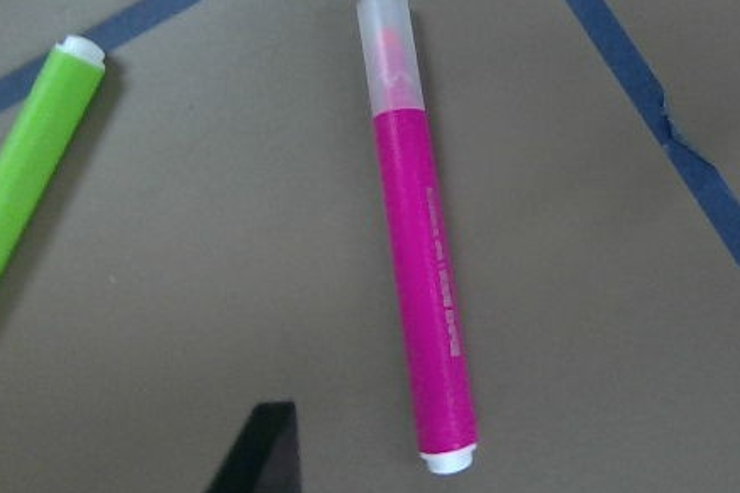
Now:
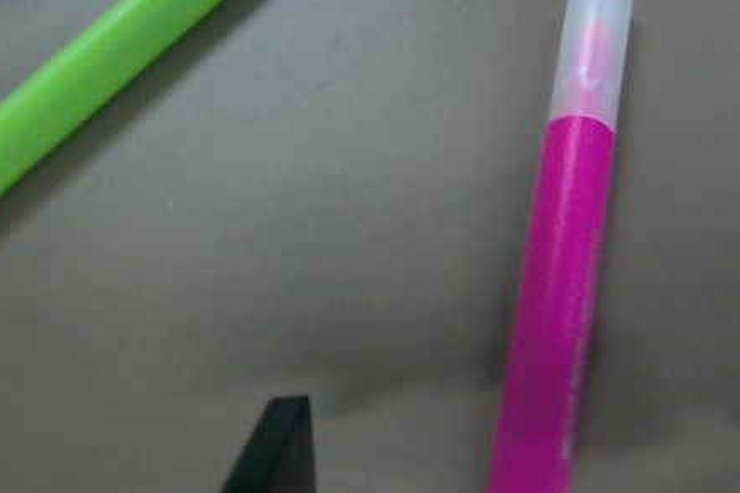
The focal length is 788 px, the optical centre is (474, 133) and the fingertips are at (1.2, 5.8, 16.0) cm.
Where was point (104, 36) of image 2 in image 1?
[5, 175]
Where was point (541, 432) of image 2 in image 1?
[432, 345]
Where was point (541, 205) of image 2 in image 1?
[386, 188]
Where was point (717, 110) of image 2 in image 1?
[497, 62]
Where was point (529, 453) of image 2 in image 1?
[428, 361]
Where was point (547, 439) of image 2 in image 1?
[439, 347]
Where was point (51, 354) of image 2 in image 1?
[64, 423]
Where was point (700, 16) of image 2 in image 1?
out of view
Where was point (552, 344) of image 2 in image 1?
[422, 284]
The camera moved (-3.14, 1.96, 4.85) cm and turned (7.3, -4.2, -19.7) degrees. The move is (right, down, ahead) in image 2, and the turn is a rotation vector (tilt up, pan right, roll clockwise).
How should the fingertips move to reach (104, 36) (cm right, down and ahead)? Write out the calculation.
In image 1: (5, 175)
Lens distortion: small
Without the rotation = (5, 175) rotated by (-7.3, 4.2, 19.7) degrees = (74, 125)
Parallax in y = 125 - 36 = 89 px
Pixels from centre = 125 - 133 = -8 px
Depth = (focal length * move down - pixels from centre * move ahead) / parallax = (788 * 1.96 - (-8) * 4.85) / 89 = (1544.48 - (-38.8)) / 89 = 1583.28 / 89 = 17.8 cm
Right of the camera = (x - centre x) * depth / focal length = (104 - 474) * 17.8 / 788 = -8.4 cm
Down from the camera = (y - centre y) * depth / focal length = (36 - 133) * 17.8 / 788 = -2.2 cm
Offset = (right, down, depth) - fingertips = (-8.4, -2.2, 17.8) - (1.2, 5.8, 16.0) = (-9.6, -8.0, 1.8) cm
Between the fingers? no
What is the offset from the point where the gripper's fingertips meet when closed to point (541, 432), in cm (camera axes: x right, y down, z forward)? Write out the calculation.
In image 1: (432, 345)
Lens distortion: small
Without the rotation = (432, 345) rotated by (-7.3, 4.2, 19.7) degrees = (399, 436)
Parallax in x = 399 - 541 = -142 px
Pixels from centre = 399 - 474 = -75 px
Depth = (focal length * move right - pixels from centre * move ahead) / parallax = (788 * (-3.14) - (-75) * 4.85) / (-142) = (-2474.32 - (-363.75)) / (-142) = -2110.57 / (-142) = 14.9 cm
Right of the camera = (x - centre x) * depth / focal length = (541 - 474) * 14.9 / 788 = 1.3 cm
Down from the camera = (y - centre y) * depth / focal length = (432 - 133) * 14.9 / 788 = 5.7 cm
Offset = (right, down, depth) - fingertips = (1.3, 5.7, 14.9) - (1.2, 5.8, 16.0) = (0.1, -0.1, -1.1) cm
Between the fingers? yes
